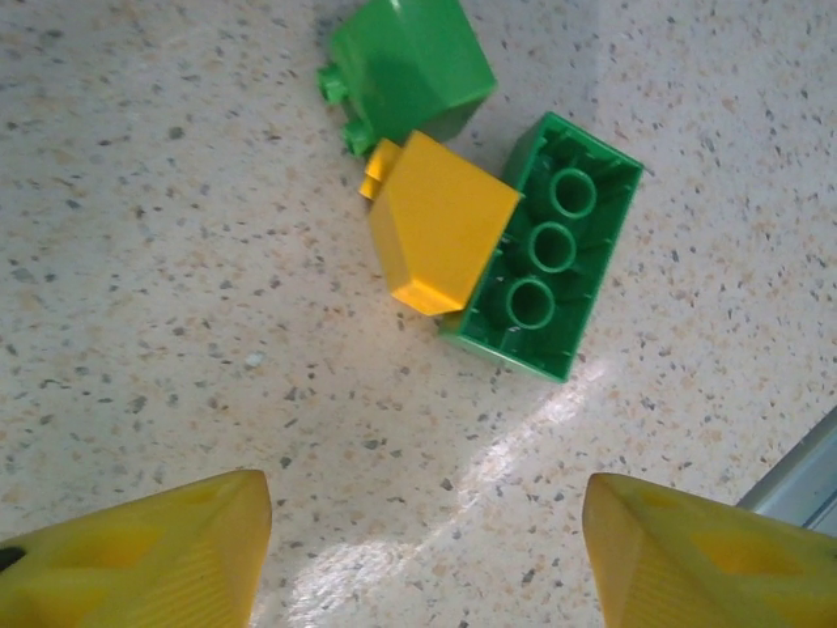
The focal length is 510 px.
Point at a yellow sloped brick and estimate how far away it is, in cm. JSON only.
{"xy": [438, 223], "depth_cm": 11.6}
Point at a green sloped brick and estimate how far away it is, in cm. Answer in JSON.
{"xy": [408, 67], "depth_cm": 12.2}
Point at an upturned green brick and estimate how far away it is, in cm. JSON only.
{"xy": [549, 262], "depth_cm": 13.8}
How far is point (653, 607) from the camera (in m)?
0.067
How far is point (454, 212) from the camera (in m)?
0.116
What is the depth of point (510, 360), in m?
0.131
